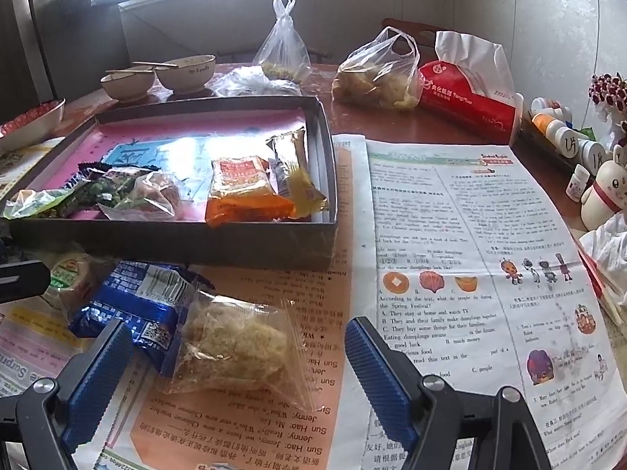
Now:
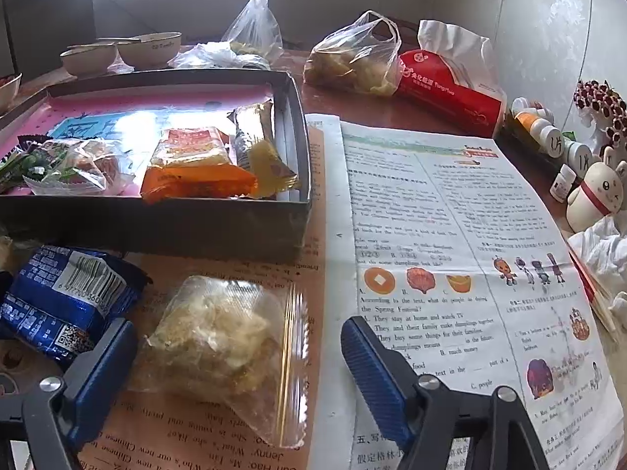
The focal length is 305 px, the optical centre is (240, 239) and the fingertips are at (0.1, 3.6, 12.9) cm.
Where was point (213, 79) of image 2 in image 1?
[250, 106]
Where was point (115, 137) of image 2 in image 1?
[169, 165]
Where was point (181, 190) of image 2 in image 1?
[236, 216]
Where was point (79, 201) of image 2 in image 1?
[152, 225]
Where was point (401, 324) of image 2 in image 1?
[413, 318]
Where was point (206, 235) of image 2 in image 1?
[256, 250]
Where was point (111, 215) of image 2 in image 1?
[178, 236]
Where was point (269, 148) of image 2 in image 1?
[304, 175]
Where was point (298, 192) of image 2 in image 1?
[328, 213]
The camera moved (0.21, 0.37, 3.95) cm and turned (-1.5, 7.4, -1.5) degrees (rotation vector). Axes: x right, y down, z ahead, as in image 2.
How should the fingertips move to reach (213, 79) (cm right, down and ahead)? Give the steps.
In image 1: (250, 106)
Lens distortion: too large to triangulate
Depth by eye ≈ 29.4 cm
Right of the camera ≈ -2.9 cm
Down from the camera ≈ -17.1 cm
From the fingertips = (right, down, depth) − fingertips = (-2.9, -17.1, 29.4) − (0.1, 3.6, 12.9) = (-3.0, -20.7, 16.5) cm
If I closed now, would that point be between the fingertips? no
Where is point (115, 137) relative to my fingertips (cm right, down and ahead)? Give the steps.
In image 1: (169, 165)
Lens distortion: too large to triangulate
Depth by eye ≈ 23.3 cm
Right of the camera ≈ -10.6 cm
Down from the camera ≈ -8.6 cm
From the fingertips = (right, down, depth) − fingertips = (-10.6, -8.6, 23.3) − (0.1, 3.6, 12.9) = (-10.7, -12.2, 10.4) cm
If I closed now, would that point be between the fingertips? no
